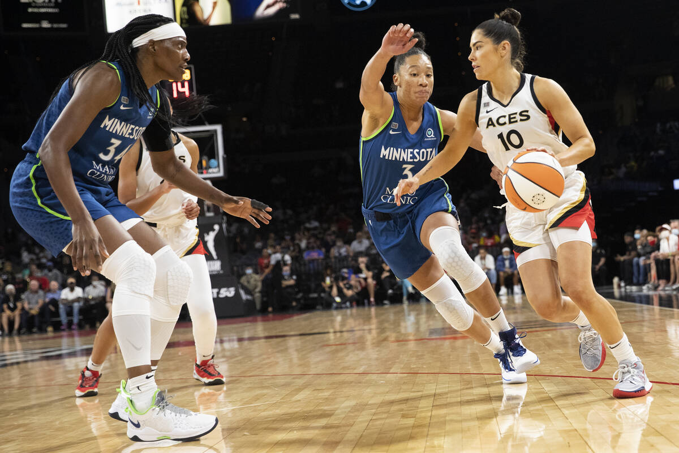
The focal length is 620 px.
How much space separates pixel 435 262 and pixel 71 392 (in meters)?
2.76

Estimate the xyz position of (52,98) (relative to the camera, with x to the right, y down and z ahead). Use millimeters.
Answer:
(-1328, -590, 2855)

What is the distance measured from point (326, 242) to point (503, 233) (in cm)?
491

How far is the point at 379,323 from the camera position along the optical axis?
9.08m

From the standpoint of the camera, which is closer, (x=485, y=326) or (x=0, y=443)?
(x=0, y=443)

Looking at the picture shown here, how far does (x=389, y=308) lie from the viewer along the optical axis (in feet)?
42.4

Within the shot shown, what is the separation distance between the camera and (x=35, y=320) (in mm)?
14344

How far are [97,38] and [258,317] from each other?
10389mm

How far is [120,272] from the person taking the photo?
2.57 meters

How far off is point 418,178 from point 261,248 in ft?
51.6

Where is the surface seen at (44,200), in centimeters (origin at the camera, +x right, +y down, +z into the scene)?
(-126, -11, 264)

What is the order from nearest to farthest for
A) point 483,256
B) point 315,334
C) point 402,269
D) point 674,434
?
point 674,434 → point 402,269 → point 315,334 → point 483,256

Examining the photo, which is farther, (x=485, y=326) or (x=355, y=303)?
(x=355, y=303)

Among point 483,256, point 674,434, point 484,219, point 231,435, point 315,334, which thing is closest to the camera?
point 674,434

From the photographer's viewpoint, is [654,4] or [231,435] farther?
[654,4]

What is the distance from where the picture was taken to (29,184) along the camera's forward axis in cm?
266

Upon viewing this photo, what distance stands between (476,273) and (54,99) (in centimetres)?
246

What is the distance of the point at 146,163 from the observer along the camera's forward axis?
4.48m

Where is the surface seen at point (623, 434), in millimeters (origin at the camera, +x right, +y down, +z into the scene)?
(1023, 749, 2225)

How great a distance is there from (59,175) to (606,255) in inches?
705

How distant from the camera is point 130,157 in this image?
436 cm

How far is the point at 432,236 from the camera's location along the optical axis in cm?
371

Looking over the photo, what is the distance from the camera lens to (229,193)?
22766mm
